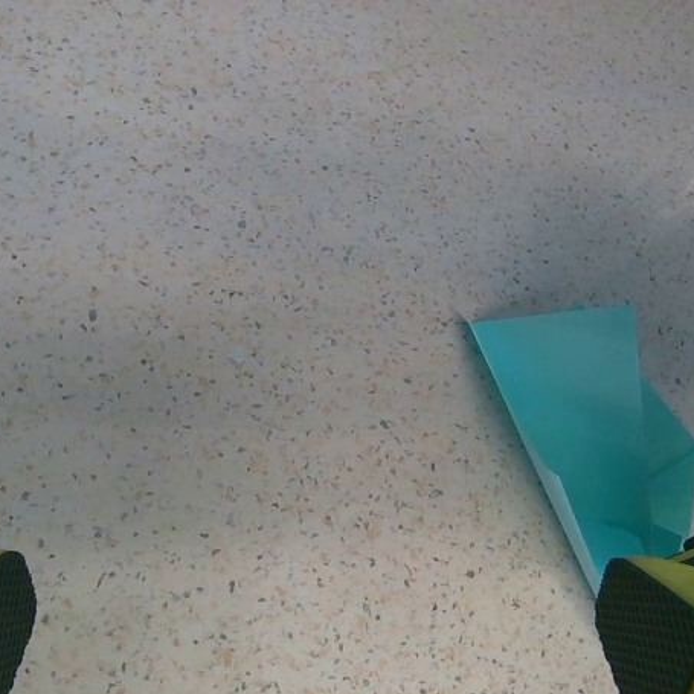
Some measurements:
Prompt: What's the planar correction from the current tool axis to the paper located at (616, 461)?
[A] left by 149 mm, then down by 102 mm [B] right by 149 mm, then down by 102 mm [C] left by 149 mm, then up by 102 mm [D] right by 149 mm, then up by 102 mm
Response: B

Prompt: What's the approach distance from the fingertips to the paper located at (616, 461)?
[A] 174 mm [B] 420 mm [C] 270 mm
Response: A

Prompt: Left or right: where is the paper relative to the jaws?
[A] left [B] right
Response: B

